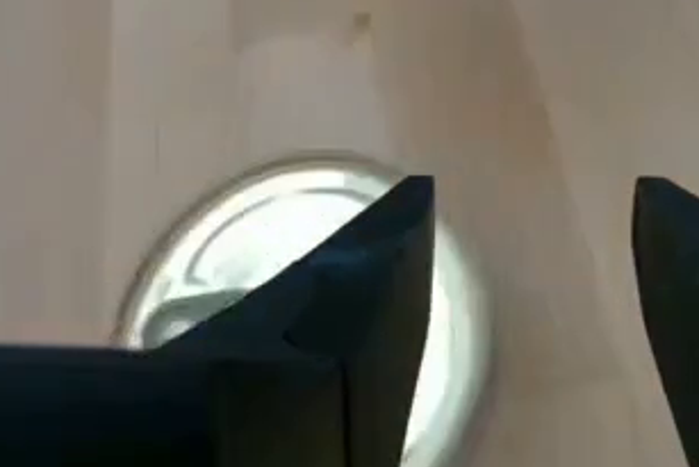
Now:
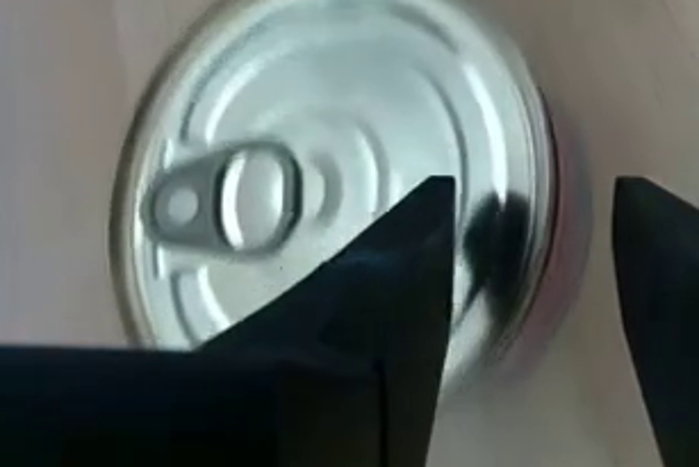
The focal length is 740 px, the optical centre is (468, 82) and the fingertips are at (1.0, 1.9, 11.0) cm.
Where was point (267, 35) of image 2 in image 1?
[268, 207]
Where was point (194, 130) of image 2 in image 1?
[197, 275]
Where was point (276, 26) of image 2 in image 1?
[276, 201]
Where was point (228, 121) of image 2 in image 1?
[231, 269]
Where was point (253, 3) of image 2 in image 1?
[254, 182]
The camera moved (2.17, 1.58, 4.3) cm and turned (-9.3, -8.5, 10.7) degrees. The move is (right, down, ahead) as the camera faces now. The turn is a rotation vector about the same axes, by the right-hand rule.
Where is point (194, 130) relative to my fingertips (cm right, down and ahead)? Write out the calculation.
Match in image 1: (197, 275)
Lens distortion: small
Without the rotation = (197, 275) rotated by (9.3, 8.5, -10.7) degrees = (348, 180)
Parallax in x = 348 − 194 = 154 px
Pixels from centre = 348 − 468 = -120 px
Depth = (focal length × move right − pixels from centre × move ahead) / parallax = (740 × 2.17 − (-120) × 4.3) / 154 = (1605.8 − (-516)) / 154 = 2121.8 / 154 = 13.8 cm
Right of the camera = (x − centre x) × depth / focal length = (194 − 468) × 13.8 / 740 = -5.1 cm
Down from the camera = (y − centre y) × depth / focal length = (130 − 82) × 13.8 / 740 = 0.9 cm
Offset = (right, down, depth) − fingertips = (-5.1, 0.9, 13.8) − (1.0, 1.9, 11.0) = (-6.1, -1.0, 2.8) cm
Between the fingers? no
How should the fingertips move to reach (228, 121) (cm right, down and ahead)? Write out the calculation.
Match in image 1: (231, 269)
Lens distortion: small
Without the rotation = (231, 269) rotated by (9.3, 8.5, -10.7) degrees = (377, 170)
Parallax in x = 377 − 228 = 149 px
Pixels from centre = 377 − 468 = -91 px
Depth = (focal length × move right − pixels from centre × move ahead) / parallax = (740 × 2.17 − (-91) × 4.3) / 149 = (1605.8 − (-391.3)) / 149 = 1997.1 / 149 = 13.4 cm
Right of the camera = (x − centre x) × depth / focal length = (228 − 468) × 13.4 / 740 = -4.3 cm
Down from the camera = (y − centre y) × depth / focal length = (121 − 82) × 13.4 / 740 = 0.7 cm
Offset = (right, down, depth) − fingertips = (-4.3, 0.7, 13.4) − (1.0, 1.9, 11.0) = (-5.3, -1.2, 2.4) cm
Between the fingers? no
